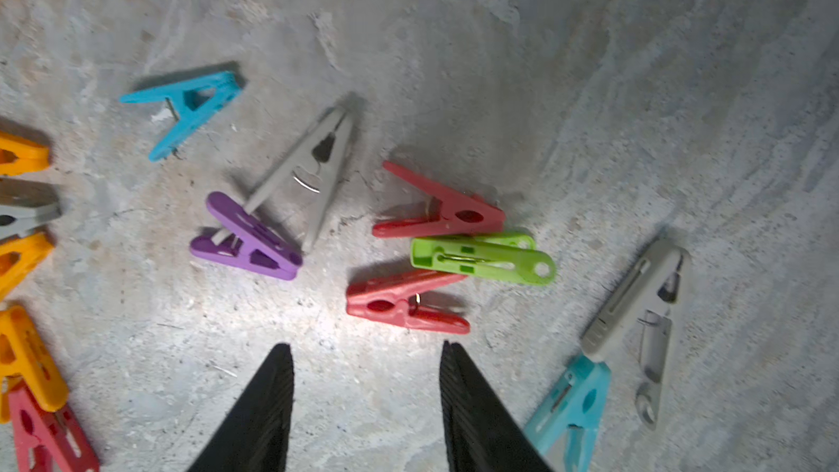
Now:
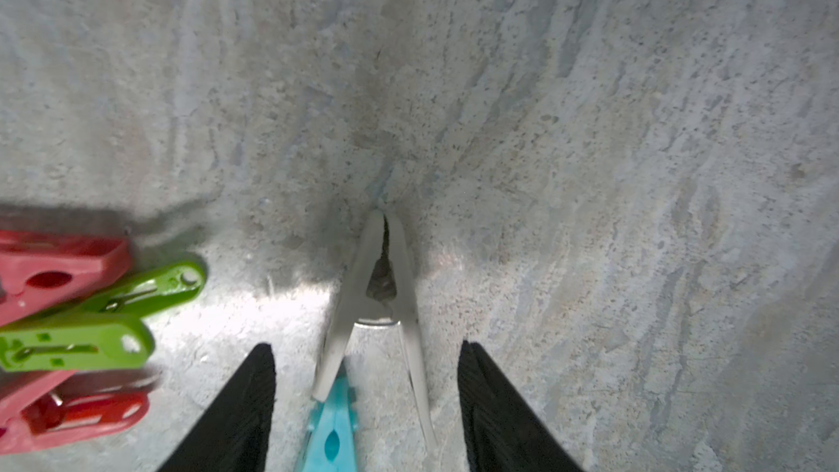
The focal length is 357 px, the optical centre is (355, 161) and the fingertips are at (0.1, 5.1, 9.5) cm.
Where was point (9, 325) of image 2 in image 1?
[430, 237]
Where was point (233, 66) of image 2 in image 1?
[602, 122]
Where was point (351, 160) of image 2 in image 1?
[652, 202]
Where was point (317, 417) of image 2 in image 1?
[584, 374]
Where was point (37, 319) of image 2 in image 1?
[452, 238]
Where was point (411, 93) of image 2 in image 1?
[704, 172]
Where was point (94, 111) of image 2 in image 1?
[511, 124]
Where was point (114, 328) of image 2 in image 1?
[533, 256]
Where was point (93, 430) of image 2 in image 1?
[440, 328]
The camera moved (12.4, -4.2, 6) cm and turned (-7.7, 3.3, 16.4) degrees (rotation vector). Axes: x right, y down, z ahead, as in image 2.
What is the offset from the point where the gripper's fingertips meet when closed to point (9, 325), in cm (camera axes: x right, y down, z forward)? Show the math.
Match in image 1: (430, 237)
Lens distortion: small
Without the rotation = (430, 237) rotated by (7.7, -3.3, -16.4) degrees = (419, 167)
Shift in x = 419 − 9 = 410 px
Pixels from centre = 419 − 355 = 64 px
Depth = (focal length × move right − pixels from centre × move ahead) ÷ shift = (357 × 12.4 − 64 × 6) ÷ 410 = (4426.8 − 384) ÷ 410 = 4042.8 ÷ 410 = 9.9 cm
Right of the camera ≈ -9.6 cm
Down from the camera ≈ 4.2 cm
From the fingertips = (right, down, depth) − fingertips = (-9.6, 4.2, 9.9) − (0.1, 5.1, 9.5) = (-9.7, -0.9, 0.4) cm
Would the fingertips close on that exact spot? no
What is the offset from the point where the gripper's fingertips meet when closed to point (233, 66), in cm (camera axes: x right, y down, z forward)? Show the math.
Match in image 1: (602, 122)
Lens distortion: small
Without the rotation = (602, 122) rotated by (7.7, -3.3, -16.4) degrees = (554, 9)
Shift in x = 554 − 233 = 321 px
Pixels from centre = 554 − 355 = 199 px
Depth = (focal length × move right − pixels from centre × move ahead) ÷ shift = (357 × 12.4 − 199 × 6) ÷ 321 = (4426.8 − 1194) ÷ 321 = 3232.8 ÷ 321 = 10.1 cm
Right of the camera ≈ -3.4 cm
Down from the camera ≈ -2.5 cm
From the fingertips = (right, down, depth) − fingertips = (-3.4, -2.5, 10.1) − (0.1, 5.1, 9.5) = (-3.5, -7.6, 0.6) cm
Would the fingertips close on that exact spot? no
